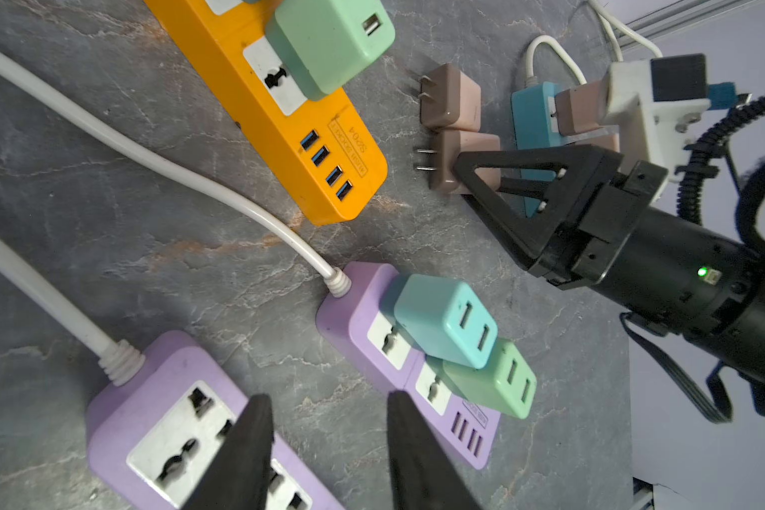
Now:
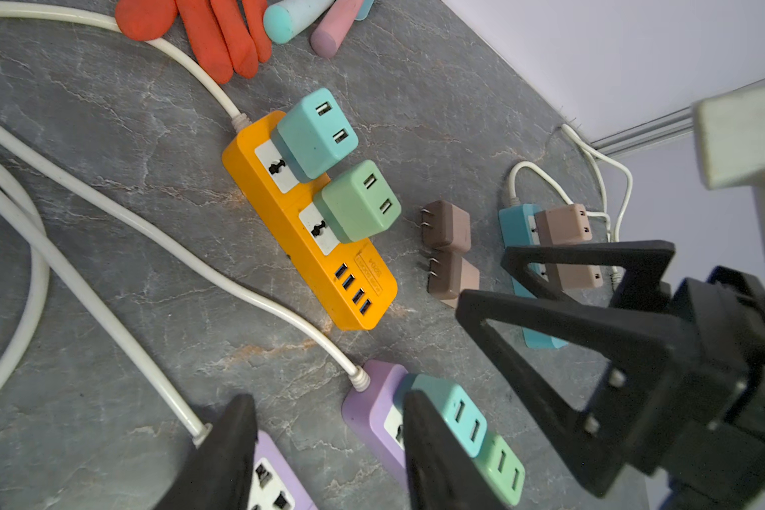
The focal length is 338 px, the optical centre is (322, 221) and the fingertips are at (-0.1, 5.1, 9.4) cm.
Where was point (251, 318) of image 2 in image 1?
[185, 204]
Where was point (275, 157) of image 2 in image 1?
out of view
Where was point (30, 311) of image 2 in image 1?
out of view
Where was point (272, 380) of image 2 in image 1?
[220, 285]
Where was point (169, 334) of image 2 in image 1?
[53, 222]
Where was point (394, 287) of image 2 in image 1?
[383, 168]
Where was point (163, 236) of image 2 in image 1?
[25, 75]
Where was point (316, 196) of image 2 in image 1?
[268, 23]
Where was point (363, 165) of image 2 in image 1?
out of view
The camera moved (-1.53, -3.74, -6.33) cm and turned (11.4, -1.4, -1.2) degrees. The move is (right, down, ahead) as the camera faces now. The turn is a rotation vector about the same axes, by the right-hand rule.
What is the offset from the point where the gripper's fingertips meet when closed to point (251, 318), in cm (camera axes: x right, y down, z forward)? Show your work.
Match in image 1: (185, 204)
Lens distortion: small
With the camera's turn undone = (185, 204) rotated by (-11.4, 1.4, 1.2) degrees = (193, 269)
Parallax in x = 193 - 251 = -58 px
Pixels from centre = 193 - 322 = -129 px
Depth = (focal length * move right - pixels from centre * move ahead) / parallax = (338 * (-1.53) - (-129) * (-6.33)) / (-58) = (-517.14 - 816.57) / (-58) = -1333.71 / (-58) = 23.0 cm
Right of the camera ~ -4.8 cm
Down from the camera ~ 6.1 cm
From the fingertips = (right, down, depth) - fingertips = (-4.8, 6.1, 23.0) - (-0.1, 5.1, 9.4) = (-4.7, 1.0, 13.6) cm
Between the fingers? no
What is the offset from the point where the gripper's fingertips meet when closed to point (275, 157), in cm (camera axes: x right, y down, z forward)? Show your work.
Match in image 1: out of view, so can't triangulate
Estimated depth ~ 22.9 cm
Right of the camera ~ -3.2 cm
Down from the camera ~ -4.1 cm
From the fingertips = (right, down, depth) - fingertips = (-3.2, -4.1, 22.9) - (-0.1, 5.1, 9.4) = (-3.1, -9.2, 13.5) cm
Between the fingers? no
